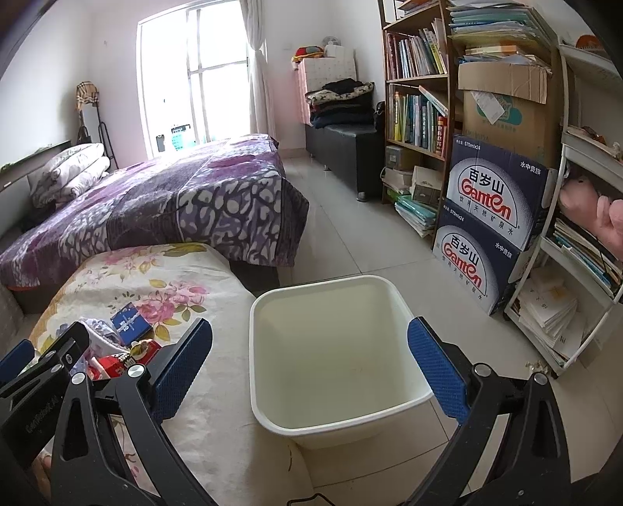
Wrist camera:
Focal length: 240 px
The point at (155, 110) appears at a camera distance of 192.2 cm.
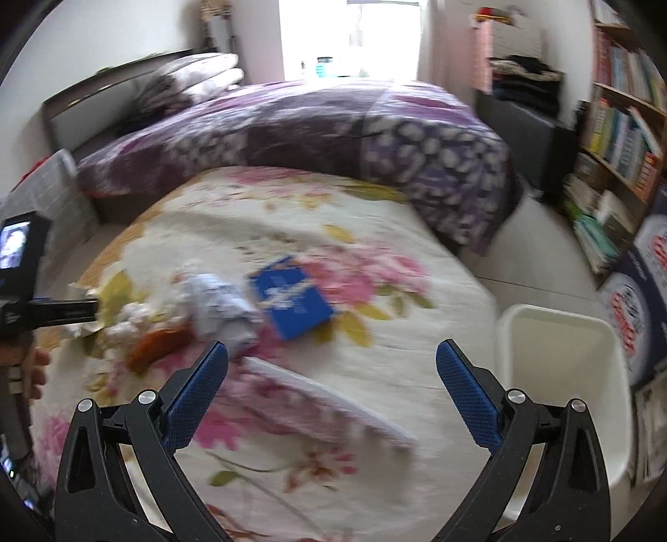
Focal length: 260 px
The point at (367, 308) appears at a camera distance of 24.4 cm.
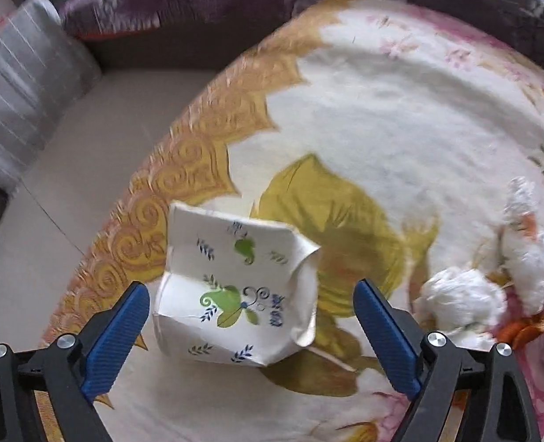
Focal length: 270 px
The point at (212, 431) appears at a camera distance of 12.4 cm.
